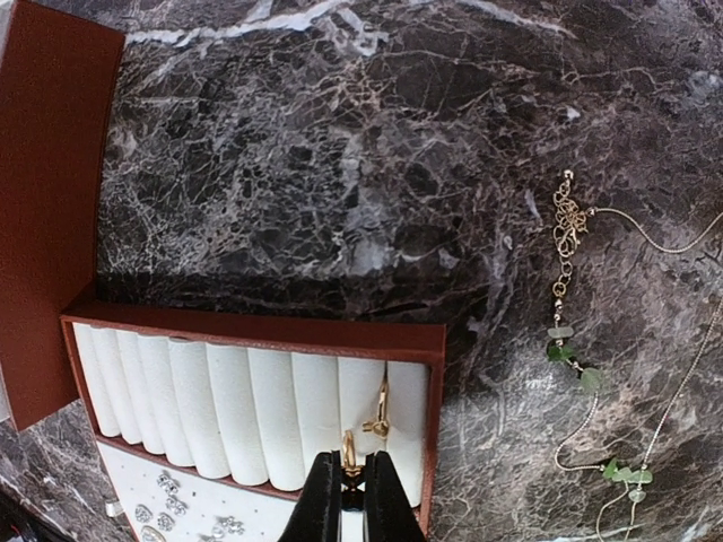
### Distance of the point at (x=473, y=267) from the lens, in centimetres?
The distance between the lens and the point at (x=473, y=267) is 11.3cm.

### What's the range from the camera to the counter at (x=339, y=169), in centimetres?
The scene depth at the counter at (x=339, y=169) is 11.8cm.

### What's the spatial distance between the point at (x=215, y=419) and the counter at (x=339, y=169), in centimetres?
The direct distance between the point at (x=215, y=419) and the counter at (x=339, y=169) works out to 9.3cm.

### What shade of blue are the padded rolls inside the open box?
White

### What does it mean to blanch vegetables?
Boil briefly, then chill quickly

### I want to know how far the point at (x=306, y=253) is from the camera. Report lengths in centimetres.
The point at (x=306, y=253) has a depth from the camera of 12.5cm.

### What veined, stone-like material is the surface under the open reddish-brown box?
Marble

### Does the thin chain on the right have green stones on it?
Yes, it does

